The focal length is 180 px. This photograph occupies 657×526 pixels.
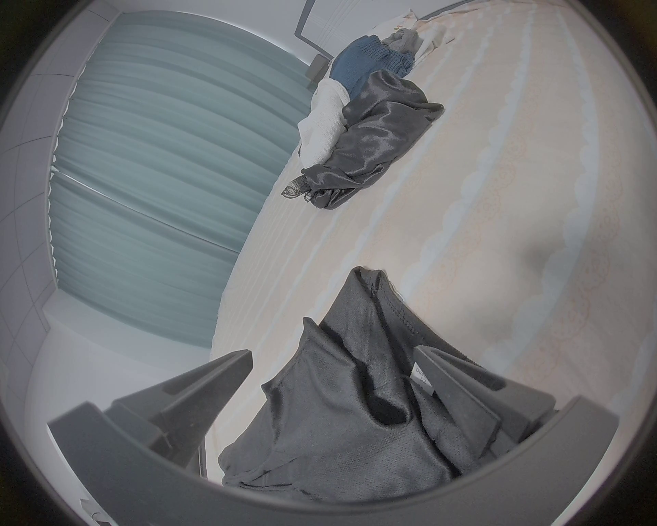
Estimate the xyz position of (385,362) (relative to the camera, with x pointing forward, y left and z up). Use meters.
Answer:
(0.109, -0.039, -0.068)

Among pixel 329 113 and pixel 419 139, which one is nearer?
pixel 419 139

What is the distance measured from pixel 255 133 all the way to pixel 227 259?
3.732 feet

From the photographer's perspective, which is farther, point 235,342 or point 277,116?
point 277,116

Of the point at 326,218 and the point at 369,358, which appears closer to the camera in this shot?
the point at 369,358

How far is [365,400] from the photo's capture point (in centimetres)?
10.2

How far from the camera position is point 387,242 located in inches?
6.11

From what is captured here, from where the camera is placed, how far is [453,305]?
0.094 meters

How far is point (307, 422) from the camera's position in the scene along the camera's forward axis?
0.415 feet

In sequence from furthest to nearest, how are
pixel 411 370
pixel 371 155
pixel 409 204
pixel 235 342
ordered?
1. pixel 235 342
2. pixel 371 155
3. pixel 409 204
4. pixel 411 370

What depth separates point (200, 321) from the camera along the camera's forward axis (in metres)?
1.792

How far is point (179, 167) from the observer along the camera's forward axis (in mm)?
1034

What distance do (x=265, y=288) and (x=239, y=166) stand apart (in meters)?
1.281

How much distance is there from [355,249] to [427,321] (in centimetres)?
10.7

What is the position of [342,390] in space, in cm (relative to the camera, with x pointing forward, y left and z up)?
(11.6, -1.1, -9.6)

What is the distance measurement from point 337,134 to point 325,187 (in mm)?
89

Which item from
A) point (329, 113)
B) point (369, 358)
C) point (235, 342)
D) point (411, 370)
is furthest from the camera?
point (235, 342)

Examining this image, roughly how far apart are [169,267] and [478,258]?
2084 millimetres

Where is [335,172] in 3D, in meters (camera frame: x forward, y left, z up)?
(0.219, -0.011, 0.120)

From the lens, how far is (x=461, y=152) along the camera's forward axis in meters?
0.115

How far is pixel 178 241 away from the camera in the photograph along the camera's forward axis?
1.307 meters

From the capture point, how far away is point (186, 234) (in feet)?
4.297

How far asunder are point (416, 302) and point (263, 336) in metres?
0.295
